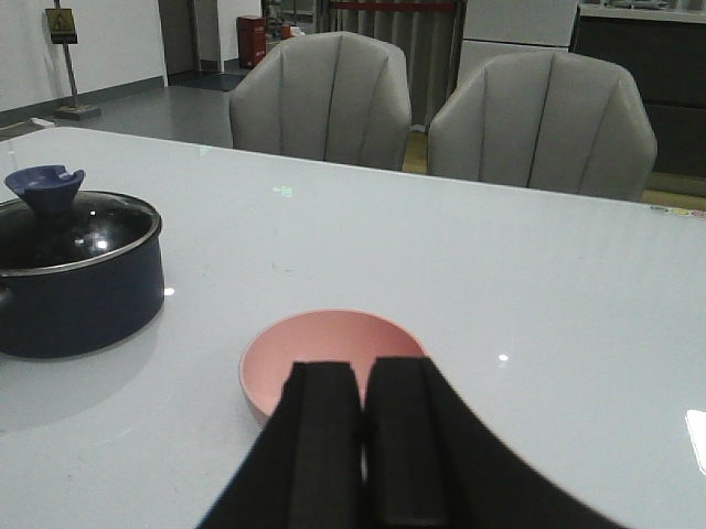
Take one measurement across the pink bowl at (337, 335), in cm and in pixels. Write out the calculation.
Actual size ≈ 13.5 cm
Edge pixels: (240, 379), (410, 336)
Size in pixels = √((410 - 240)² + (379 - 336)²) = 175 px
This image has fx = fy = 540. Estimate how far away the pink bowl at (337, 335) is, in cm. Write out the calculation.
Depth = focal length · actual size / size in pixels = 540 · 13.5 / 175 = 41.7 cm
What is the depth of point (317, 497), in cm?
7.5
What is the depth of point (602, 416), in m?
0.43
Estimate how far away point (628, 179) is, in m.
1.14
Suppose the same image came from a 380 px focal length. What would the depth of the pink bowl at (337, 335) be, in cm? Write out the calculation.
Depth = focal length · actual size / size in pixels = 380 · 13.5 / 175 = 29.3 cm
